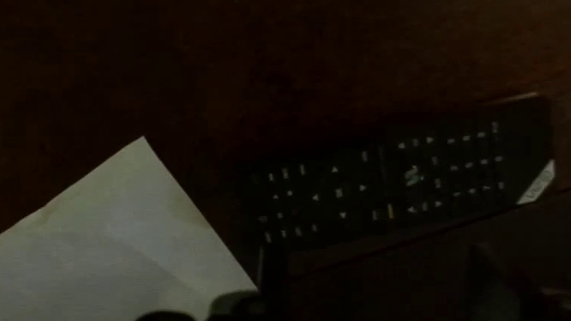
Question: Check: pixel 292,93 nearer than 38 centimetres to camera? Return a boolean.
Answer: true

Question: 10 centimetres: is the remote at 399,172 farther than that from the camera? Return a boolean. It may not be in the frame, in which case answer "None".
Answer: true

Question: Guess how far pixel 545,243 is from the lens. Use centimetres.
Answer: Measured from the camera, pixel 545,243 is 31.9 centimetres away.

